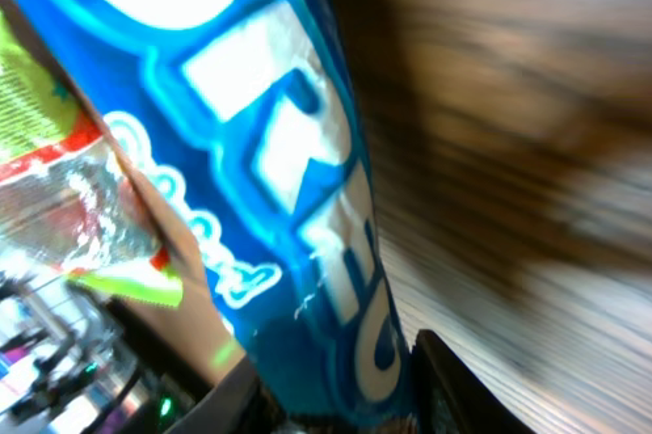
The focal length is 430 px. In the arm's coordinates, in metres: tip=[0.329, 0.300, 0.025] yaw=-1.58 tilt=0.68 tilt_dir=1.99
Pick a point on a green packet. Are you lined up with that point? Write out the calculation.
Green packet: at (41, 206)
Going straight down, the gripper lands at: (416, 269)
Gap right in the picture ≈ -0.184 m
Gap up in the picture ≈ -0.049 m (as if seen from straight overhead; perspective puts the point's pixel above the landing spot)
Picture right, in the arm's axes = (cos(yaw), sin(yaw)) = (cos(-1.58), sin(-1.58)) = (-0.009, -1.000)
Picture up, in the arm's axes = (-sin(yaw), cos(yaw)) = (1.000, -0.009)
Move = gap right · picture right + gap up · picture up = -0.184 · (-0.009, -1.000) + (-0.049) · (1.000, -0.009) = (-0.047, 0.184) m
Goal = tip + move = (0.329, 0.300) + (-0.047, 0.184) = (0.282, 0.484) m
Distance to move = √((-0.047)² + 0.184²) = 0.190 m
Lined up (within 0.02 m)? 0.190 ≥ 0.02, so no
